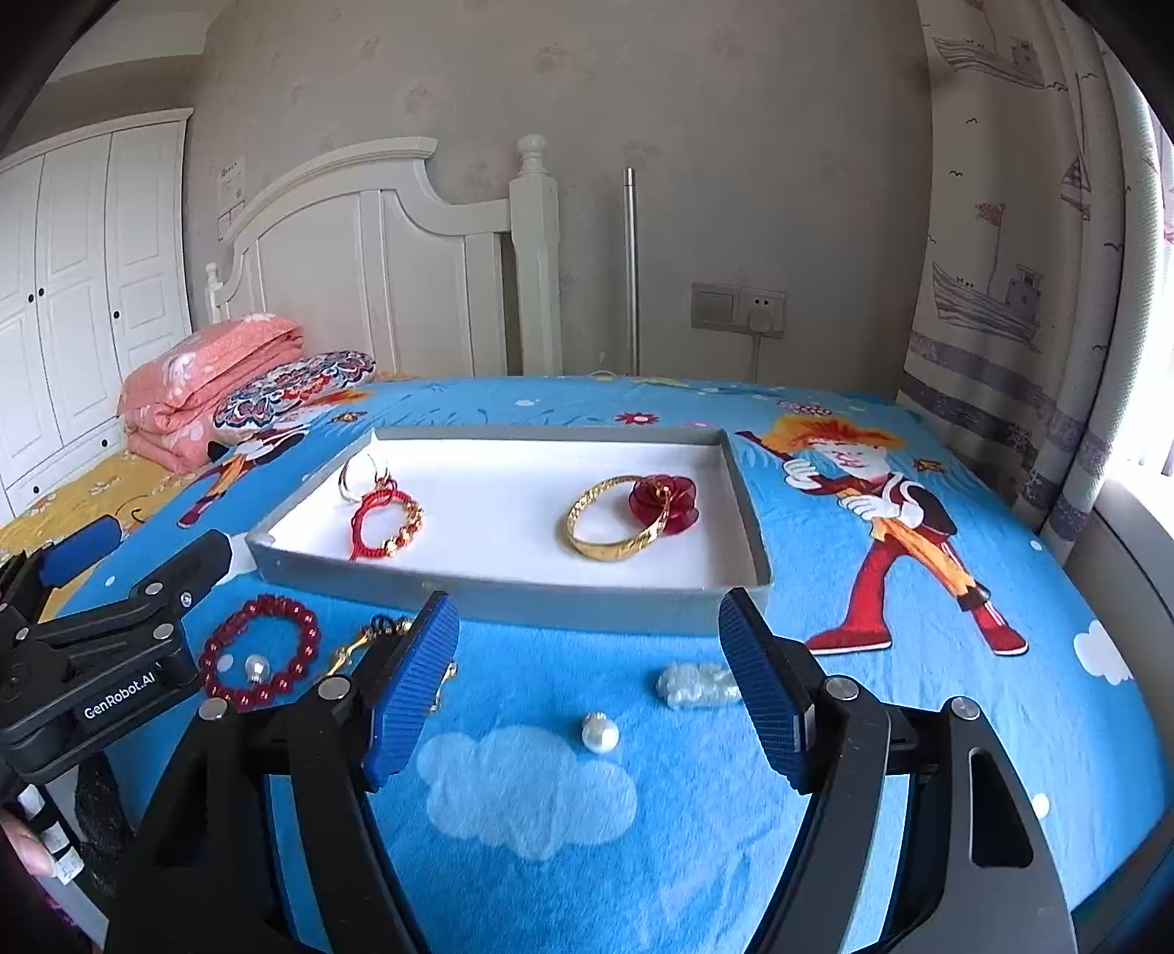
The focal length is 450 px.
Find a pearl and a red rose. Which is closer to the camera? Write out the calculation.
Pearl: pixel (601, 733), depth ≈ 15.0 cm
Red rose: pixel (646, 501), depth ≈ 26.6 cm
Depths: 15.0 < 26.6
Closer: pearl
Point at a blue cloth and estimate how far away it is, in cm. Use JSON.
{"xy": [519, 839], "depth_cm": 11.9}
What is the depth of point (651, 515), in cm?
26.3
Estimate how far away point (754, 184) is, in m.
0.647
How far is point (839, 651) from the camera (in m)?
0.183
